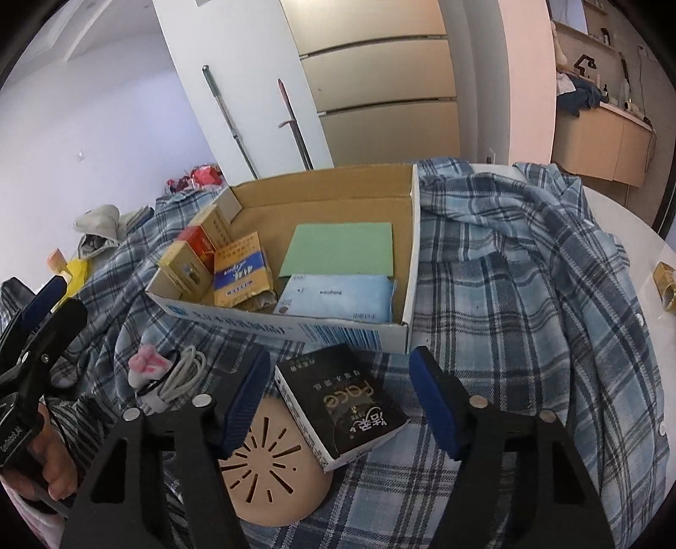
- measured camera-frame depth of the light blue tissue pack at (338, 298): 16.7 centimetres
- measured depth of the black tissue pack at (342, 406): 11.8 centimetres
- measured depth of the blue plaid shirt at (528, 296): 15.4 centimetres
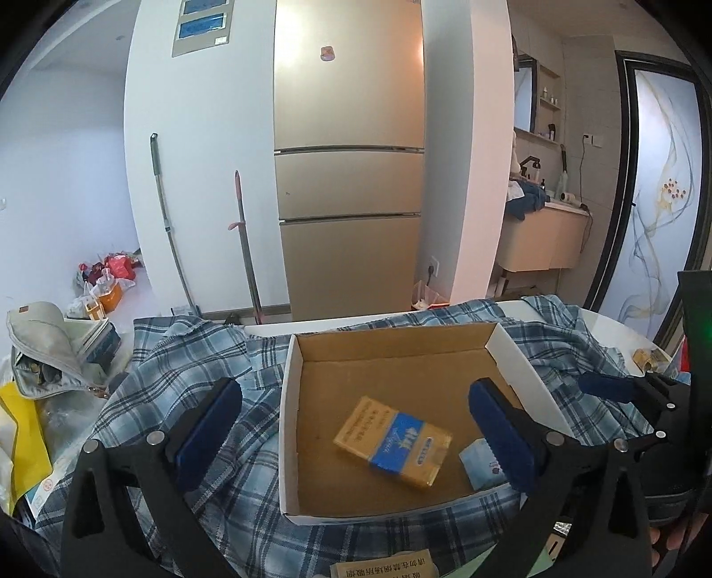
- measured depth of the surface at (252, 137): 112.8 centimetres
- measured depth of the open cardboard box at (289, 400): 21.6 centimetres
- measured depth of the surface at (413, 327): 29.2 centimetres
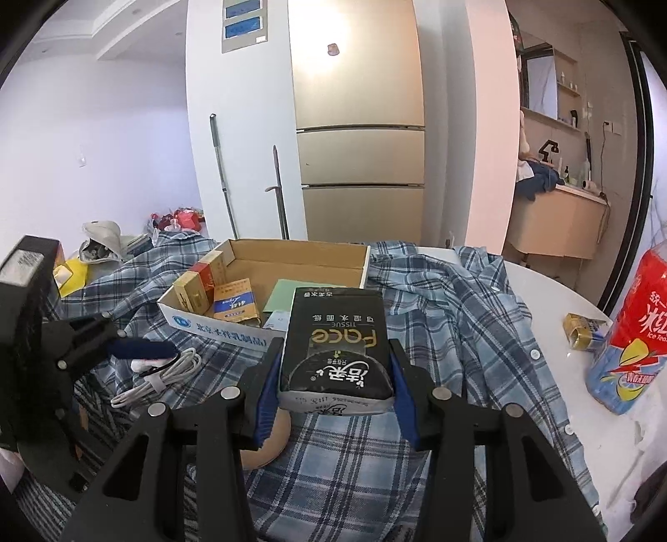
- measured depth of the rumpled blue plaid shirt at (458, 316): 26.2 centimetres
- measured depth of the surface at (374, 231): 111.9 centimetres
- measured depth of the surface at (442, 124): 123.9 centimetres
